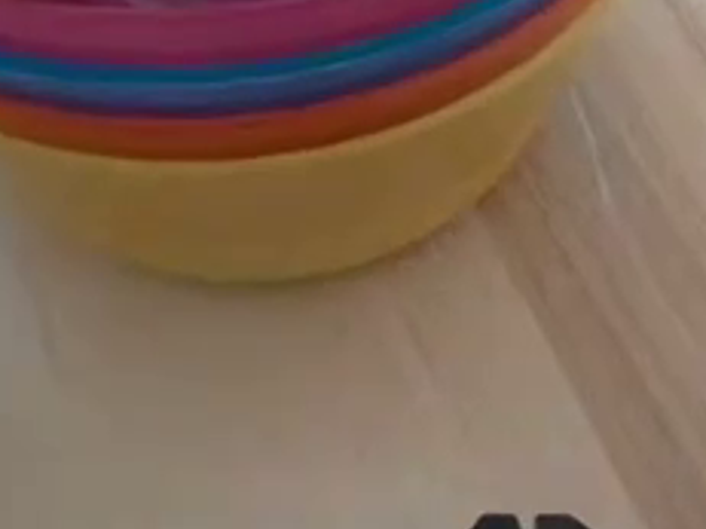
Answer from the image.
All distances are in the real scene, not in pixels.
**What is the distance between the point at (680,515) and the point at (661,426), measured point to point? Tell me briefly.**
About 1.4 centimeters, straight-line.

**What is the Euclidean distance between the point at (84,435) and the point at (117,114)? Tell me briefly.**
~5.8 centimeters

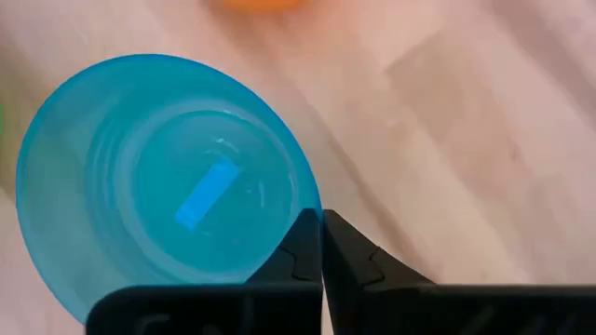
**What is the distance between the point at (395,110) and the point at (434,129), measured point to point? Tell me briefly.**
About 2.5 centimeters, straight-line.

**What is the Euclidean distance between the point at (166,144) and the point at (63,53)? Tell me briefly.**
~11.1 centimeters

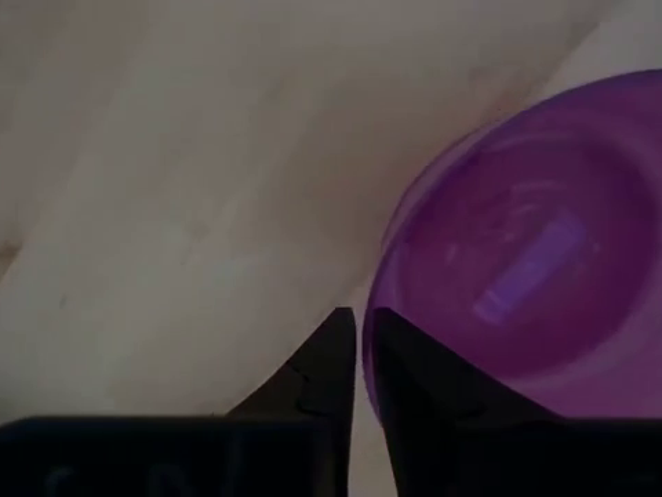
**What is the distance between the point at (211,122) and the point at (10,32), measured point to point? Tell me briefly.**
About 5.8 centimeters, straight-line.

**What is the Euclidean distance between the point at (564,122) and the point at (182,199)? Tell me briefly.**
~11.7 centimeters

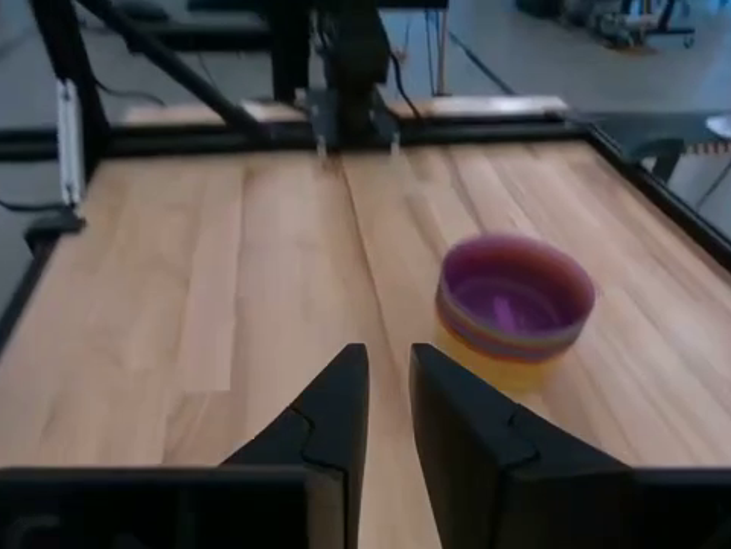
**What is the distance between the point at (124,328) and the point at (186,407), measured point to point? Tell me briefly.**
About 11.0 centimeters, straight-line.

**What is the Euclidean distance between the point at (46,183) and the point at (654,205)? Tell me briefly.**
~79.9 centimeters

